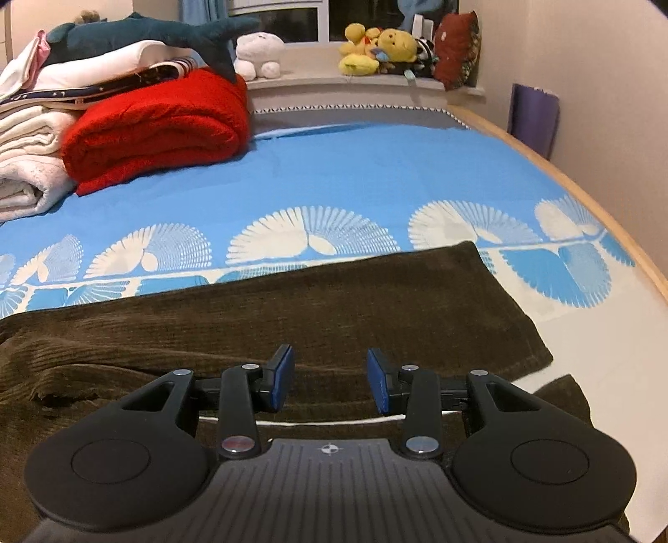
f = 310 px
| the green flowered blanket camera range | Not in view. |
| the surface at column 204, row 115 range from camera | 67.5 centimeters. |
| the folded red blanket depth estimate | 64.5 centimeters. |
